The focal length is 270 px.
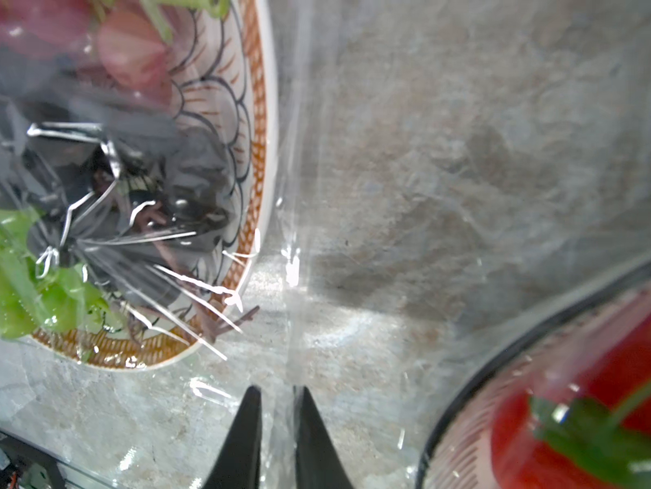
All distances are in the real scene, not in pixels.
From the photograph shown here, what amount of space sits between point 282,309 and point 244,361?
0.043 m

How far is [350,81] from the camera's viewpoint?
0.096m

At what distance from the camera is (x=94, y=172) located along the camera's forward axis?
0.226 feet

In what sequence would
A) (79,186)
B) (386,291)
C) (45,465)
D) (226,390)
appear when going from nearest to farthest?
1. (79,186)
2. (386,291)
3. (226,390)
4. (45,465)

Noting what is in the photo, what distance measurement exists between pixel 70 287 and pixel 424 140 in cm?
14.3

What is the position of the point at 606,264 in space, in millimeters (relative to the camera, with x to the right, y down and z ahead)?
(88, 6, 103)

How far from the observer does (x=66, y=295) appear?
0.324ft

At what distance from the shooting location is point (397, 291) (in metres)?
0.117

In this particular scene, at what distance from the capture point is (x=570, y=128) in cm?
9.2

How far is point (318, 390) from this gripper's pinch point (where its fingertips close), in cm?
5.4

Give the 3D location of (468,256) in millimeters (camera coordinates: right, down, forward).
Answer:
(50, 4, 108)

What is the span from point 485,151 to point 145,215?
10.9cm

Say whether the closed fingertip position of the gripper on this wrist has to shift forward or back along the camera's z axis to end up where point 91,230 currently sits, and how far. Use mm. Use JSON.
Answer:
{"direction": "back", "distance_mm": 18}

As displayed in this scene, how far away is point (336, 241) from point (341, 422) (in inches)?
3.82

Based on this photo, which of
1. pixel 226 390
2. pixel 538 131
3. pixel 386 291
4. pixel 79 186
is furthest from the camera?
pixel 226 390

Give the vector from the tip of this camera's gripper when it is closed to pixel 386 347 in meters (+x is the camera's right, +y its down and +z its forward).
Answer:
(0.040, -0.008, 0.032)

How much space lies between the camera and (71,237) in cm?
7.7

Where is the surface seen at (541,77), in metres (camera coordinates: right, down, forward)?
(0.061, -0.044, 0.089)

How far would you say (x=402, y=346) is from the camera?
125mm

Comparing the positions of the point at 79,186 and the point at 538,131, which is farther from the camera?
the point at 538,131

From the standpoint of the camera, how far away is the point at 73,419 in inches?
8.54

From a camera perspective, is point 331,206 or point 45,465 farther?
point 45,465

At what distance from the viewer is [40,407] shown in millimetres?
226

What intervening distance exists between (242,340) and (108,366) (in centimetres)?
6.8

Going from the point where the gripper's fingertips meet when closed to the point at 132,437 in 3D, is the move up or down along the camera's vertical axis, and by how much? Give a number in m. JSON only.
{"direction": "down", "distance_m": 0.097}

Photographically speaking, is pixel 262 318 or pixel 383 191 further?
pixel 262 318
